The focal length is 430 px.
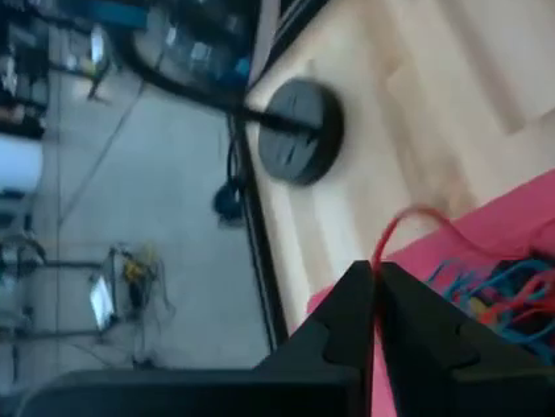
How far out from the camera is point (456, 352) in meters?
0.059

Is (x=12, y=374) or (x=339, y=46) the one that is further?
(x=12, y=374)

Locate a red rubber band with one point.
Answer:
(382, 239)

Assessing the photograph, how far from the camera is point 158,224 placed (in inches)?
118.44

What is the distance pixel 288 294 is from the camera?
0.509 meters

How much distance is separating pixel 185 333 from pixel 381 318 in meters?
2.632

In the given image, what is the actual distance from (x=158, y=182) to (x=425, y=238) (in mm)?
2885

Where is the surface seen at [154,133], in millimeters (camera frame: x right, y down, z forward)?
(-870, -540, 3231)

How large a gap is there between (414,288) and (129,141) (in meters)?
3.769

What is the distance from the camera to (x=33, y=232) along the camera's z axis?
591.2 centimetres

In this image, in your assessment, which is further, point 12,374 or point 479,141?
point 12,374

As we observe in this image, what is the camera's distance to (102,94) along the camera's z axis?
4.284m

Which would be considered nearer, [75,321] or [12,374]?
[75,321]

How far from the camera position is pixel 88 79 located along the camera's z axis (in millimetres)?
4142

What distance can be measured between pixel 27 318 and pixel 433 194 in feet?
17.403

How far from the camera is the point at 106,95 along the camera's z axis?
422.2 cm

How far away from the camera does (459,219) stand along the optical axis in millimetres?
334

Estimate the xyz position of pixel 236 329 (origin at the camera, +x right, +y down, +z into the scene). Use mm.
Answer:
(-193, 594, 2153)
